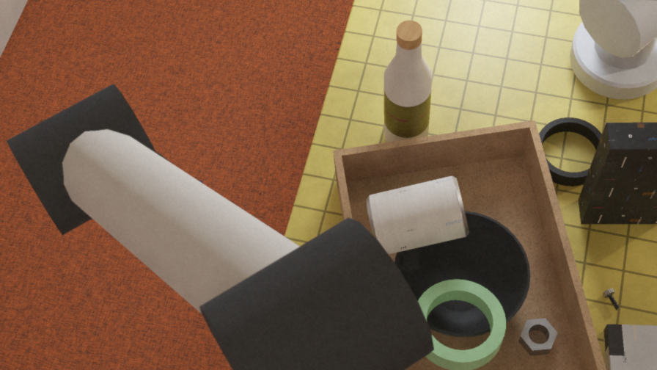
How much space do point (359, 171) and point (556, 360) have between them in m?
0.342

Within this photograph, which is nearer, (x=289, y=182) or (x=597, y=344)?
(x=597, y=344)

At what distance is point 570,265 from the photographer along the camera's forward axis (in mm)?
1170

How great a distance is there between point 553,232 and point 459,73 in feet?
0.969

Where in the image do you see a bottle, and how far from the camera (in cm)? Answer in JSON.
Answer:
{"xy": [407, 86], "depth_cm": 120.9}

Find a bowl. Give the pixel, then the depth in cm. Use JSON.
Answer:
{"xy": [474, 262], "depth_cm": 125.0}

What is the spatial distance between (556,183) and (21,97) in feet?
4.641

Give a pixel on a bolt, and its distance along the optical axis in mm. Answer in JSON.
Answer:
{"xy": [612, 299], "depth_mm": 1216}

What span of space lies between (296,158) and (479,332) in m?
1.065

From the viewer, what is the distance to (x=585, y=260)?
1252mm

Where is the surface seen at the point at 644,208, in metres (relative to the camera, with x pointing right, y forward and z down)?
(0.392, 1.233, 0.030)

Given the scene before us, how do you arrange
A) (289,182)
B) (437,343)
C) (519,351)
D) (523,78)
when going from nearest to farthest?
1. (437,343)
2. (519,351)
3. (523,78)
4. (289,182)

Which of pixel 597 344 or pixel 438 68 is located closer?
pixel 597 344

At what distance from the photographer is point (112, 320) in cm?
201.1

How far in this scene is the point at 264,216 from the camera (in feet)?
6.900

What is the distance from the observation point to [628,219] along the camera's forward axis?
4.137 feet

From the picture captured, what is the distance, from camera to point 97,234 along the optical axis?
2.105m

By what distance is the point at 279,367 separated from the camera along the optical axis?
17.63 inches

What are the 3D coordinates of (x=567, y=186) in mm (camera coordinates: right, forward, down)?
(313, 1303, 2)

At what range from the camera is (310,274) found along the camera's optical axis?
466 mm
